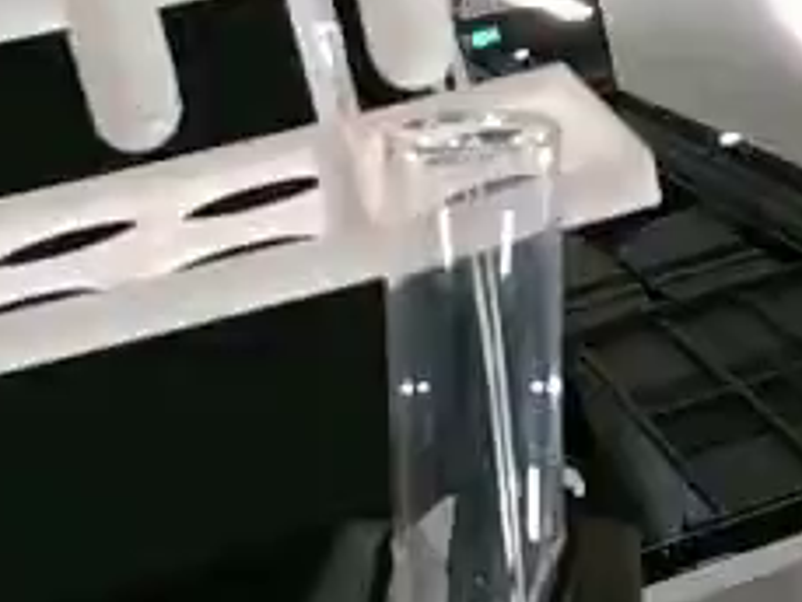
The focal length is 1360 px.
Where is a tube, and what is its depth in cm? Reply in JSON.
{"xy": [474, 334], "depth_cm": 13.8}
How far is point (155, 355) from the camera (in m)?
1.375
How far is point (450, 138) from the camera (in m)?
0.140
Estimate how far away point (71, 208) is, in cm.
20.3
